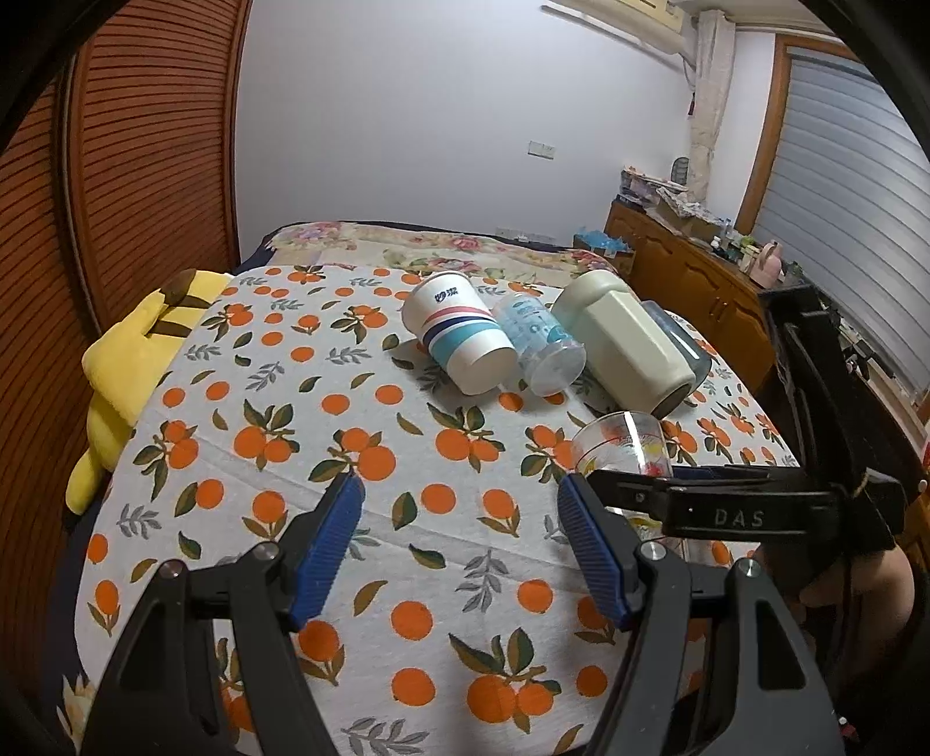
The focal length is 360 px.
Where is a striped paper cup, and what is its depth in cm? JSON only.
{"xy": [443, 310], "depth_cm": 26.6}
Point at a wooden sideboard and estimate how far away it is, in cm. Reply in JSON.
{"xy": [696, 284], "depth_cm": 143.9}
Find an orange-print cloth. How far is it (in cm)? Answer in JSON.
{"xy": [460, 634], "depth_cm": 14.8}
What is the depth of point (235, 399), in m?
0.230
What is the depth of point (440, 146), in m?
1.730
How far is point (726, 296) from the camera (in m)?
1.253
